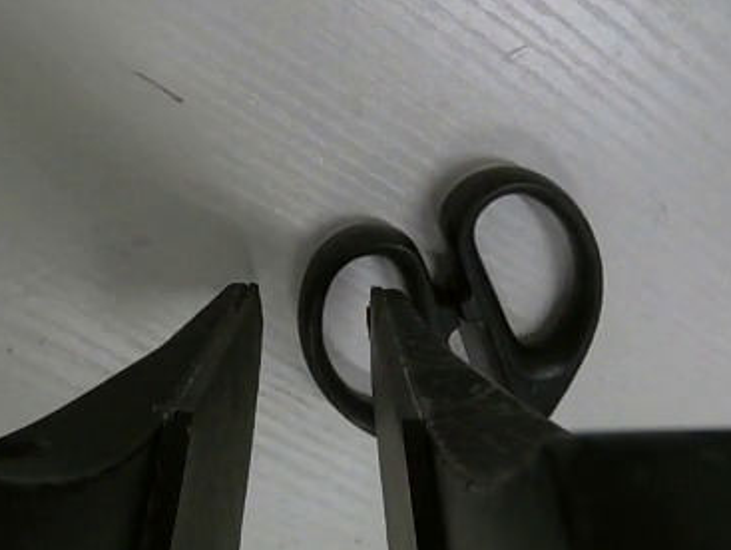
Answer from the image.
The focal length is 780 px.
How far does the camera sit from pixel (291, 202), in cm? Somewhere near 15.0cm.
Pixel (676, 16): less than 20cm from camera? Answer yes or no. Yes.
Range to pixel (329, 499), in cm? 18.4cm.
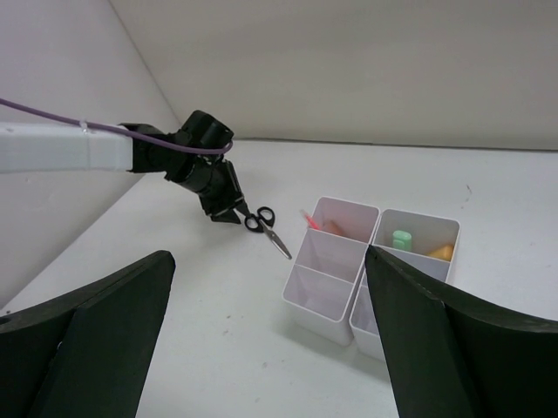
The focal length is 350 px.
How far does the camera sit from pixel (370, 240), in cm? Somewhere near 44.5cm.
Pixel (329, 403): less than 20cm from camera? Answer yes or no. No.
Range to pixel (35, 41), in cm? 75.9cm.
